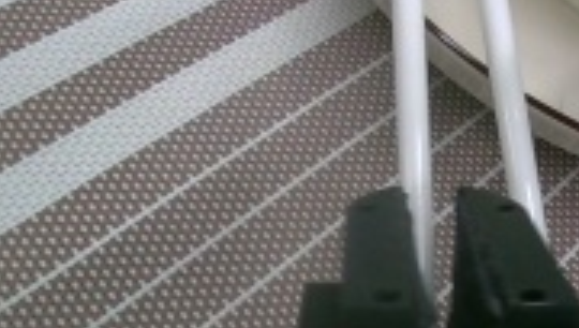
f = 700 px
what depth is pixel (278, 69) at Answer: 16.3 cm
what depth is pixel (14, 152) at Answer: 14.3 cm
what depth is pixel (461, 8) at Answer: 17.0 cm
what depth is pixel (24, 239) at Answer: 13.5 cm
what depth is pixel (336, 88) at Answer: 16.3 cm
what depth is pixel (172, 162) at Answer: 14.7 cm
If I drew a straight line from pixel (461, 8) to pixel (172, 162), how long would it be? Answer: 8.0 cm
